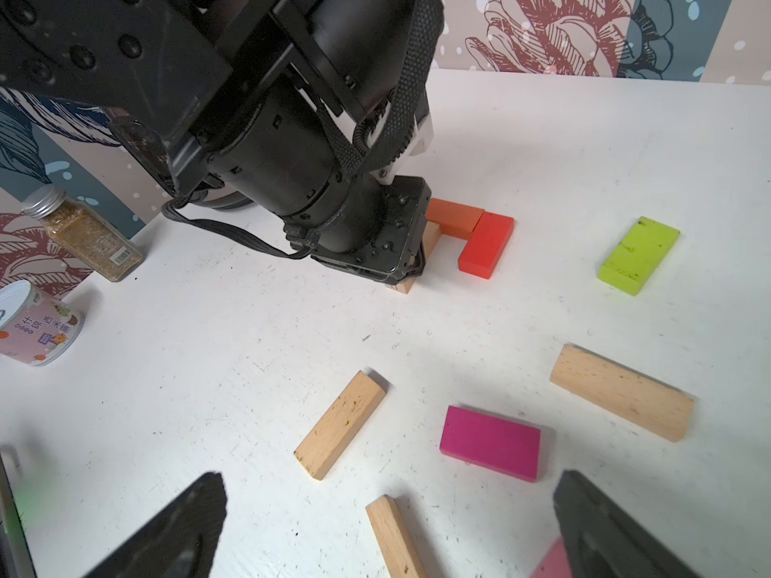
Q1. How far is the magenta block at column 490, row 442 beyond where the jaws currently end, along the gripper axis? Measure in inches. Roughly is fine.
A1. 4 in

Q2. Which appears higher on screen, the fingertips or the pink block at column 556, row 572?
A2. The fingertips

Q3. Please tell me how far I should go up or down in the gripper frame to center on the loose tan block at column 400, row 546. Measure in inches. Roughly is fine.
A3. Down by 5 in

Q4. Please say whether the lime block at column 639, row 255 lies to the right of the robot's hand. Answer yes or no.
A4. Yes

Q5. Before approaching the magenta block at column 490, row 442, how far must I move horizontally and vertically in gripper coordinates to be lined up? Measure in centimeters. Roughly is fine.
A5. Right by 6 cm, down by 9 cm

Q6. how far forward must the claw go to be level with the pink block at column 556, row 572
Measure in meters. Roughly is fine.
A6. 0.04 m

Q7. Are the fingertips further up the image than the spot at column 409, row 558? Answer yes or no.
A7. Yes

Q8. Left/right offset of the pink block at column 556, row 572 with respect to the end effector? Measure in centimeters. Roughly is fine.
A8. Right by 9 cm

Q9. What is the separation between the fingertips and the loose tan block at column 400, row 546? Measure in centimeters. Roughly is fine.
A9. 13 cm

